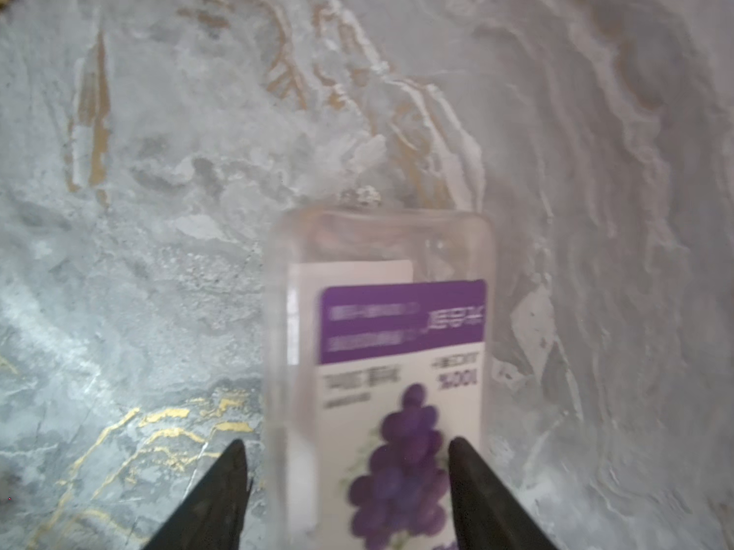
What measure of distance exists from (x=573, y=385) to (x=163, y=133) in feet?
0.63

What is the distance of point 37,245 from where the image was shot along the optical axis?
108mm

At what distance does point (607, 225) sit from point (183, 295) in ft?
0.57

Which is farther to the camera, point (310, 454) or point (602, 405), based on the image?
point (602, 405)

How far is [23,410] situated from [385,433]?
132 millimetres

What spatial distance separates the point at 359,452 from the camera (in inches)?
3.35

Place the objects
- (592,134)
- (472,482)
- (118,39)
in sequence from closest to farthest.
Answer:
(472,482), (118,39), (592,134)

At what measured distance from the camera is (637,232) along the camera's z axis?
14.9cm

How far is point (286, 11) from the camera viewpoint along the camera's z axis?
116 millimetres

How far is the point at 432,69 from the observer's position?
0.13m

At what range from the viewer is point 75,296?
11.2 cm

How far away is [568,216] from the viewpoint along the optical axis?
0.14m

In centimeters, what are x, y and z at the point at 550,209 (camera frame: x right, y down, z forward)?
(7.6, -2.6, 14.1)

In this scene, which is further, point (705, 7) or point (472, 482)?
point (705, 7)

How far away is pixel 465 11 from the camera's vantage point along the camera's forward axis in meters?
0.13

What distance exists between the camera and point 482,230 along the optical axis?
13.7 centimetres

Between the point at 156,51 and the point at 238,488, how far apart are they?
0.431 feet

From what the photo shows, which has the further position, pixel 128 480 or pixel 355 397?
pixel 128 480

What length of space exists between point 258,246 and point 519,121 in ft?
0.37

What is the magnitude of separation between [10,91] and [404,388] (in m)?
0.16

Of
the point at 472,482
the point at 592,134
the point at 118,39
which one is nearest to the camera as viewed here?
the point at 472,482

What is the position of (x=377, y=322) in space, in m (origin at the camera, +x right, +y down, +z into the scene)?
(0.002, 0.011, 0.085)

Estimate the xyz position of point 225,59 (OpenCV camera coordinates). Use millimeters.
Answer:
(-51, -72, 113)
